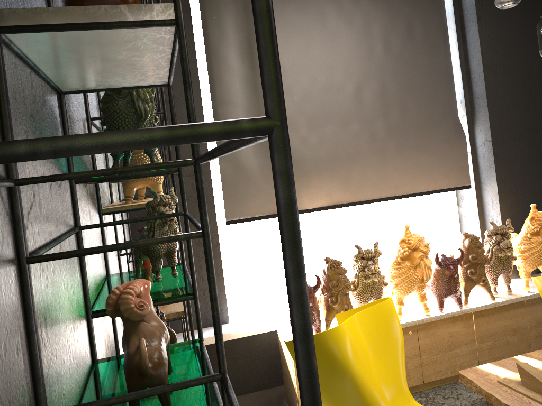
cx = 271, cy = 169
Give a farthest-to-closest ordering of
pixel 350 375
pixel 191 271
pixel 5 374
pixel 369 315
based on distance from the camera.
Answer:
pixel 369 315, pixel 350 375, pixel 191 271, pixel 5 374

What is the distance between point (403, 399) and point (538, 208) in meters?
2.43

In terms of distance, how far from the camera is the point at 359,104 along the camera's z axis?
12.7ft

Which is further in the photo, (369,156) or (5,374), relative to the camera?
(369,156)

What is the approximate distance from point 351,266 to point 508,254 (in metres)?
1.26

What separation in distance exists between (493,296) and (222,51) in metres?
2.71

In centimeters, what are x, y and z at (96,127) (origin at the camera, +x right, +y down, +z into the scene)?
(-69, -16, 183)

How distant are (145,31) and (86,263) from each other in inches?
28.4

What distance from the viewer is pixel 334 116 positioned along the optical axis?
380 centimetres

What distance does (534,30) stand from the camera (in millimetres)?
4040

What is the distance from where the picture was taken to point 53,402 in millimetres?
751

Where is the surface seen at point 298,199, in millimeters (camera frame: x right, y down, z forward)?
(220, 237, 3707)

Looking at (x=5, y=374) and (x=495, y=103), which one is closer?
(x=5, y=374)

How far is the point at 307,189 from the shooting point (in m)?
3.71

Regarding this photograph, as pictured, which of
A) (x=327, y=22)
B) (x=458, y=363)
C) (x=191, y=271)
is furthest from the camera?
(x=327, y=22)

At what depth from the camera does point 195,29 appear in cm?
383

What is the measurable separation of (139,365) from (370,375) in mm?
1810

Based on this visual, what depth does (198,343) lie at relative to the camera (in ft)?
3.85

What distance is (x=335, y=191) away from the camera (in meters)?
3.79

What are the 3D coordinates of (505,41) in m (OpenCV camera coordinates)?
(1.98, -1.08, 3.96)

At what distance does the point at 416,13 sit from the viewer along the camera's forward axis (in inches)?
158

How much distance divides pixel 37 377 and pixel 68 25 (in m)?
0.51

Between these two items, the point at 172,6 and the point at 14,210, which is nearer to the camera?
the point at 14,210
